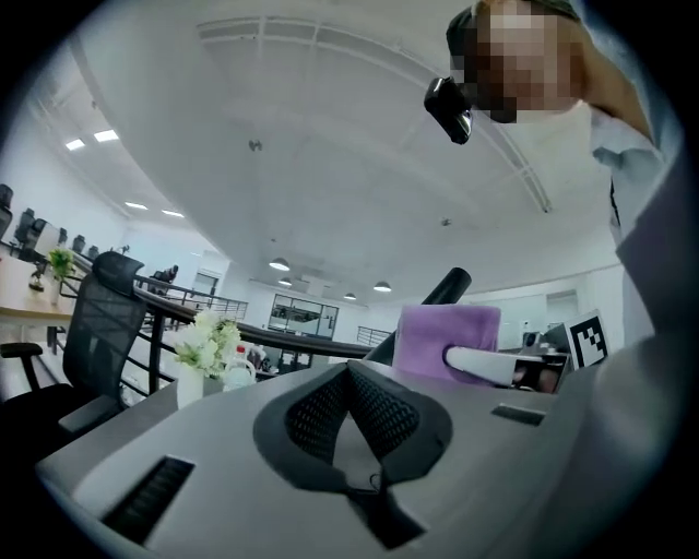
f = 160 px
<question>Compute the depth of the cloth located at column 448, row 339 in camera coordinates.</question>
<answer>about 0.16 m</answer>
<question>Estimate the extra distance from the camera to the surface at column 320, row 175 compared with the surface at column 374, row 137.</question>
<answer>about 0.78 m</answer>
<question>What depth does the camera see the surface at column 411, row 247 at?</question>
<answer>about 4.34 m</answer>
